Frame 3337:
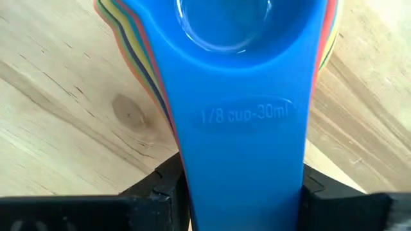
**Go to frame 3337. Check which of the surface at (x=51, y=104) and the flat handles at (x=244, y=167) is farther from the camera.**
surface at (x=51, y=104)

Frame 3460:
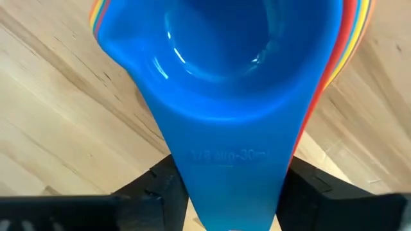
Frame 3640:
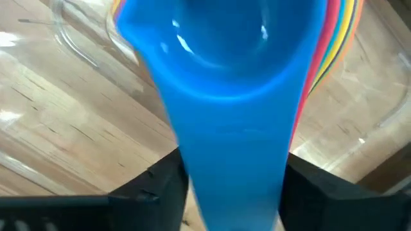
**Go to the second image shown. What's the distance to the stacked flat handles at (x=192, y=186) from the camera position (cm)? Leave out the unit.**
7.8

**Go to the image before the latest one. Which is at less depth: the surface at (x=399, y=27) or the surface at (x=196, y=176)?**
surface at (x=196, y=176)

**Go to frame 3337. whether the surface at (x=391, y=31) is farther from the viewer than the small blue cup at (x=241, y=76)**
yes

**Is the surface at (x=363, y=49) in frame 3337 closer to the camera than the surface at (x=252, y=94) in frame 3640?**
no

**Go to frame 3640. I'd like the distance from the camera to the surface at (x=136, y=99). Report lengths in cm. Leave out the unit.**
15.1

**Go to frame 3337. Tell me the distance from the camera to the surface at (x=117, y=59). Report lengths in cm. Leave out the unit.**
13.2

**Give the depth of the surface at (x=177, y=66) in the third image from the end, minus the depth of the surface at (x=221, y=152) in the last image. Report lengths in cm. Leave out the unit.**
-2.4

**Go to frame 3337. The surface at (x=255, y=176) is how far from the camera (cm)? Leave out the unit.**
6.3

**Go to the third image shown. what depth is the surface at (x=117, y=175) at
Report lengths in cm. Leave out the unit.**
17.5

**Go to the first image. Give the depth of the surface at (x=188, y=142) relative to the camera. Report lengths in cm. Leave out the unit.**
6.1

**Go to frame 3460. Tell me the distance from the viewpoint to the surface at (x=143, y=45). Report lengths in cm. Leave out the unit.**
5.8

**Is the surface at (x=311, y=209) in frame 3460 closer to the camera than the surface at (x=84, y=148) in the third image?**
yes

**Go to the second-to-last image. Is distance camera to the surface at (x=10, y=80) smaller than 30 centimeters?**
yes

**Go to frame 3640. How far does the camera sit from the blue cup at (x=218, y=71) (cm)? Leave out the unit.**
7.6

